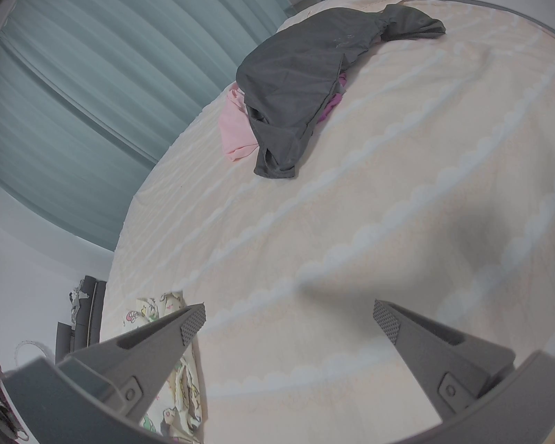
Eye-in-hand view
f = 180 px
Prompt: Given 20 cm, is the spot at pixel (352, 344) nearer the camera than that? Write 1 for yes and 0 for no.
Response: 1

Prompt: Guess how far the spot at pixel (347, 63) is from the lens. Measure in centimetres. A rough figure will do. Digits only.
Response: 20

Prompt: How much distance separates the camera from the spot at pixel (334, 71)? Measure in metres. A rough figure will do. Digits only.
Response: 0.20

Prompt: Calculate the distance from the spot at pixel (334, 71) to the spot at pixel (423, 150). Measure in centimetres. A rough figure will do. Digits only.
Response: 18

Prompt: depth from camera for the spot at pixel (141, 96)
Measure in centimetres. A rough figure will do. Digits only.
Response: 93

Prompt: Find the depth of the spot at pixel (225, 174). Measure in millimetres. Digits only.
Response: 318

